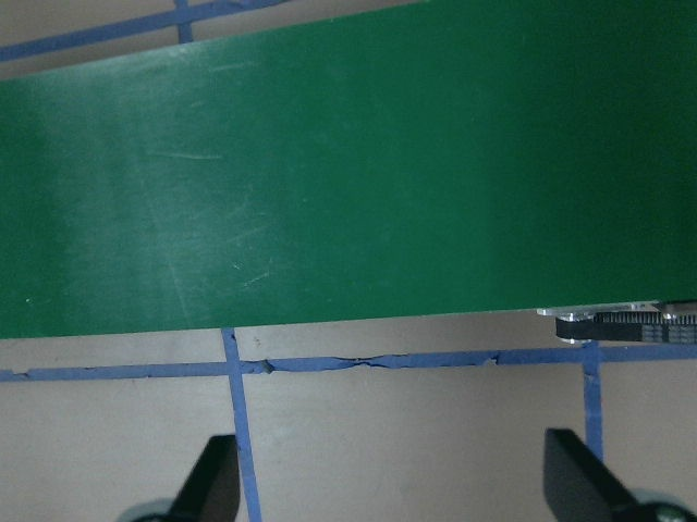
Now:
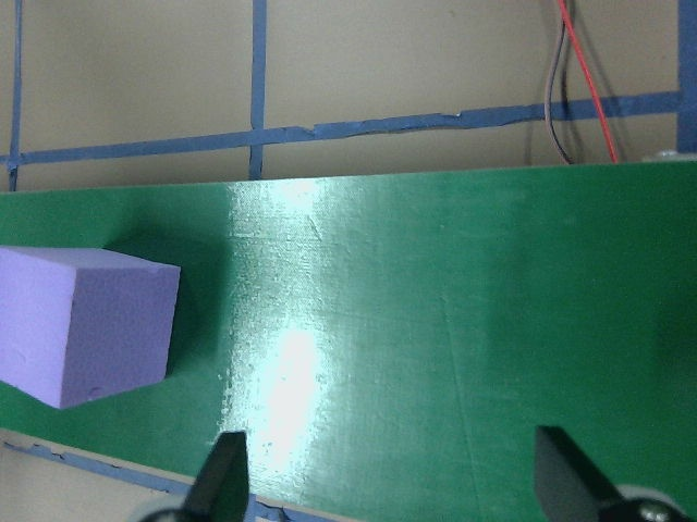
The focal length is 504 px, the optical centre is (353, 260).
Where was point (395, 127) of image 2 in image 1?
out of view
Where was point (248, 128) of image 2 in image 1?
[172, 8]
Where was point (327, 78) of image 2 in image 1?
out of view
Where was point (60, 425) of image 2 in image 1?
[40, 318]
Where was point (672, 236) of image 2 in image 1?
[572, 35]
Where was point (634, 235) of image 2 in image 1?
[544, 38]
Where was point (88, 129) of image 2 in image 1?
out of view
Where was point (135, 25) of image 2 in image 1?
out of view
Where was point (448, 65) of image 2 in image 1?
out of view
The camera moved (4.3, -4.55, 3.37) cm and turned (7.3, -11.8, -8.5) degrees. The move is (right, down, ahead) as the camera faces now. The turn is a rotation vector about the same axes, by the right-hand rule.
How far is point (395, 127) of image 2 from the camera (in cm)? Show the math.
In image 1: out of view, so can't triangulate
Depth ≈ 28.5 cm
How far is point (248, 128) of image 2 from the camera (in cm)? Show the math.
In image 1: (172, 8)
Lens distortion: small
With the camera's turn undone = (172, 8) rotated by (-7.3, 11.8, 8.5) degrees = (319, 78)
Shift in x = 319 - 248 = 71 px
Pixels from centre = 319 - 353 = -34 px
Depth = (focal length × move right - pixels from centre × move ahead) / shift = (504 × 4.3 - (-34) × 3.37) / 71 = (2167.2 - (-114.58)) / 71 = 2281.78 / 71 = 32.1 cm
